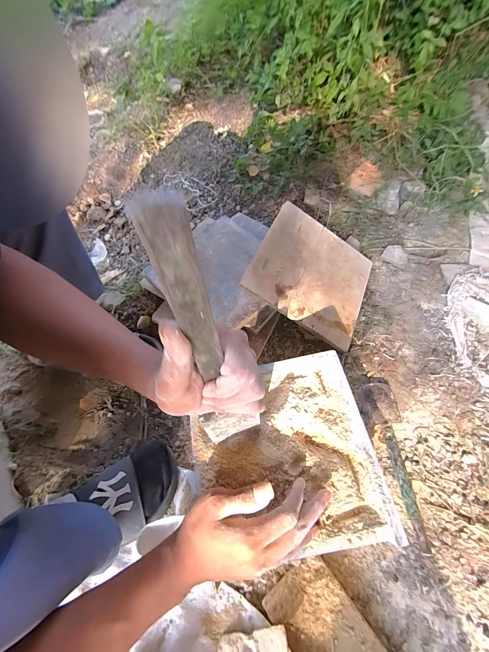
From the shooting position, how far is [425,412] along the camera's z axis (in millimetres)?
480

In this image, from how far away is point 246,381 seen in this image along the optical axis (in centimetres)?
19.1

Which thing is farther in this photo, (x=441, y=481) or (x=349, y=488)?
(x=441, y=481)

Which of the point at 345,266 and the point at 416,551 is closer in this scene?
the point at 416,551

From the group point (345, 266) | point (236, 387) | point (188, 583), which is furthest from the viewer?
point (345, 266)

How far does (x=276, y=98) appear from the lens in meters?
0.802

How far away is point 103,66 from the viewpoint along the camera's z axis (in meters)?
1.188

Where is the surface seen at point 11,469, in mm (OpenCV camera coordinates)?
(-398, 245, 458)

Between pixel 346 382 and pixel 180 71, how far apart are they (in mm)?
1160

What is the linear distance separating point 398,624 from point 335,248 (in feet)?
2.021

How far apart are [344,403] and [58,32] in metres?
2.036

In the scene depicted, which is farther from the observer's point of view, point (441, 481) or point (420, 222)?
point (420, 222)

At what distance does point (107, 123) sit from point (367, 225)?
0.967m

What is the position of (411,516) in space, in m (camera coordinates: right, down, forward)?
(0.245, 0.278, 0.392)

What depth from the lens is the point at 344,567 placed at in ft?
1.279

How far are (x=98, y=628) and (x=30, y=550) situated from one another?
0.289 feet

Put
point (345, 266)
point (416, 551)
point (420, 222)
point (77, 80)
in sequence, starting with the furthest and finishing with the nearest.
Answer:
point (77, 80)
point (420, 222)
point (345, 266)
point (416, 551)

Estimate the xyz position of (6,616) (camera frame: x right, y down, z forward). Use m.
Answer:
(-0.163, 0.199, 0.183)

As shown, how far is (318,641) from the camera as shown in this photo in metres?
0.337

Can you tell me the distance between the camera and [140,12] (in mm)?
1297

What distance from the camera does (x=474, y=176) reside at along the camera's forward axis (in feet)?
2.370

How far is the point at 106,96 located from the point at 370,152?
1.112 metres

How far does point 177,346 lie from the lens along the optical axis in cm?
15.1
